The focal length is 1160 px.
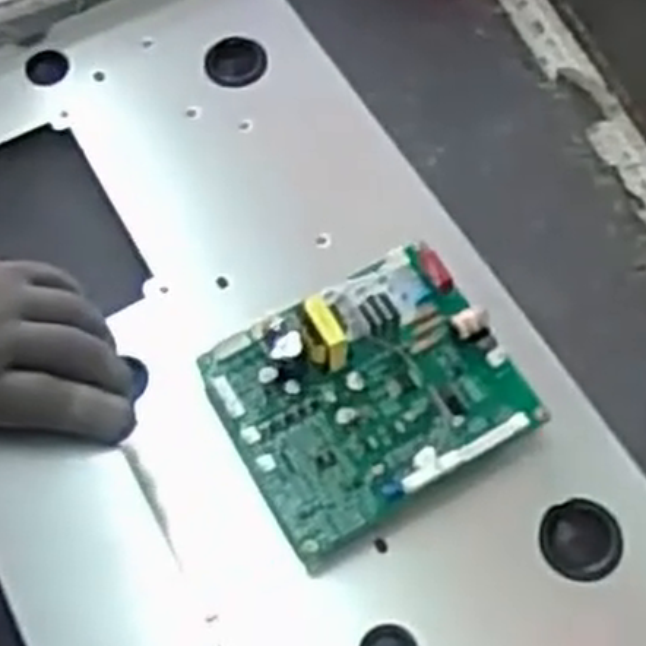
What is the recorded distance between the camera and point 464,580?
61.8cm

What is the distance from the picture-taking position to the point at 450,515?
0.632m

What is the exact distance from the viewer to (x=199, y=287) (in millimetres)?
692

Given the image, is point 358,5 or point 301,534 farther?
point 358,5

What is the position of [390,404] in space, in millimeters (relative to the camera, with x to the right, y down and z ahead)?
(36, 43, 624)

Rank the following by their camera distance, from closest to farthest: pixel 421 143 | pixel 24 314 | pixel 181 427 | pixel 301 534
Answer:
pixel 24 314
pixel 301 534
pixel 181 427
pixel 421 143

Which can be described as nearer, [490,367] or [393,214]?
[490,367]

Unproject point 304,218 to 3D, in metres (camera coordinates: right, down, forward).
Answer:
(-0.011, -0.064, 0.709)

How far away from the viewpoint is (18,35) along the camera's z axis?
80.6 cm

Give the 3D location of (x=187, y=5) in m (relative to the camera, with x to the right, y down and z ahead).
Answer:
(-0.094, -0.220, 0.787)

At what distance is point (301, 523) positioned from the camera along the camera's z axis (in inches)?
23.66

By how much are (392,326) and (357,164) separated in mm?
146

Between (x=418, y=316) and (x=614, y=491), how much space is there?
0.137 metres

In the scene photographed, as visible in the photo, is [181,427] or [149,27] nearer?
[181,427]

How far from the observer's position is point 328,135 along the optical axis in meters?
0.735

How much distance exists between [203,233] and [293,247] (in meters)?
0.057

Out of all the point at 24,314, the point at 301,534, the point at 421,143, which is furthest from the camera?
the point at 421,143

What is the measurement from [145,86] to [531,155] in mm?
259

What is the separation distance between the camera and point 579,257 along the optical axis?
0.699m

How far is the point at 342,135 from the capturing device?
0.734 m

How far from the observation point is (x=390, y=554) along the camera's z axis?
628mm

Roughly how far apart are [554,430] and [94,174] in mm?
332

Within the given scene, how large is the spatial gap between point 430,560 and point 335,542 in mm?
58
